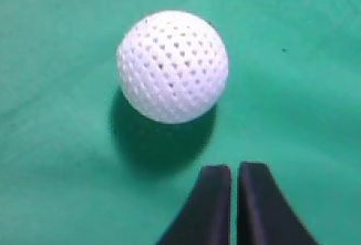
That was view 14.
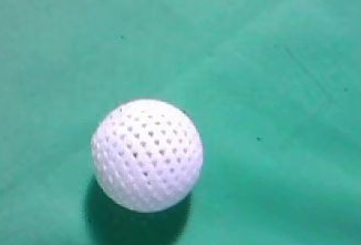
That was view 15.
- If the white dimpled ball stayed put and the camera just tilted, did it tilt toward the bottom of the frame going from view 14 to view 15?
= no
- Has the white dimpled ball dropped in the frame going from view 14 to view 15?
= yes
